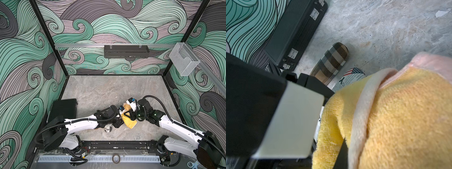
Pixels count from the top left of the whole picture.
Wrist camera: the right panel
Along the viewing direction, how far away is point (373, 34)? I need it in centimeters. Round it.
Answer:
27 cm
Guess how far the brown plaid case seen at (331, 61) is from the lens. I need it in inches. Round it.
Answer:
11 in
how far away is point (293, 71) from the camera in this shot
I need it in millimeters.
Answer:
467 mm
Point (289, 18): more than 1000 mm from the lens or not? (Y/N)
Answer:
N
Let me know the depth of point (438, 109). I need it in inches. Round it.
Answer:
2 in
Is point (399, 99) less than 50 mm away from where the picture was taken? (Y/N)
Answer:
N
